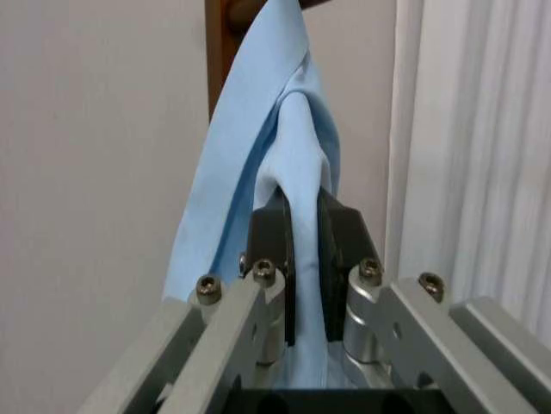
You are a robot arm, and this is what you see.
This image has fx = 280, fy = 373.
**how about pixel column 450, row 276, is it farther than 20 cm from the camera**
yes

